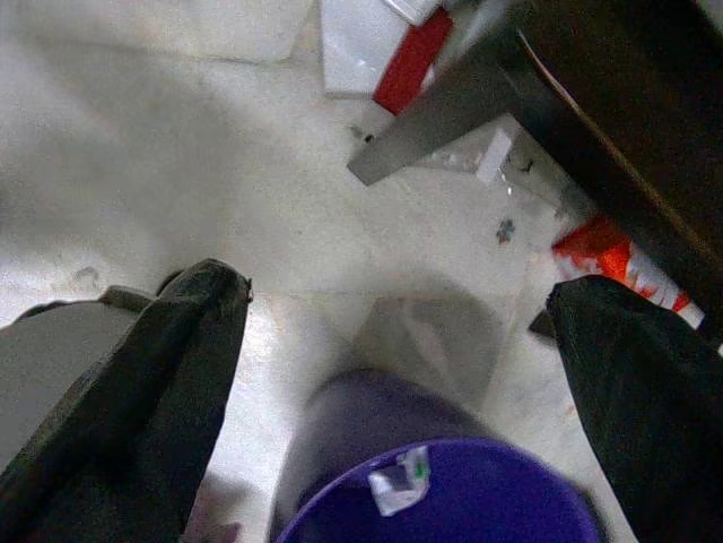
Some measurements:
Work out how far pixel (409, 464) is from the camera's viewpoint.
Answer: Close to 0.539 m.
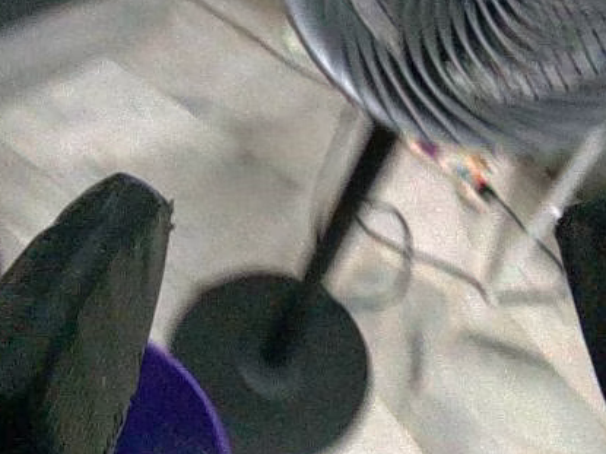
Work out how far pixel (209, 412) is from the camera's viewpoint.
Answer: Close to 0.481 m.
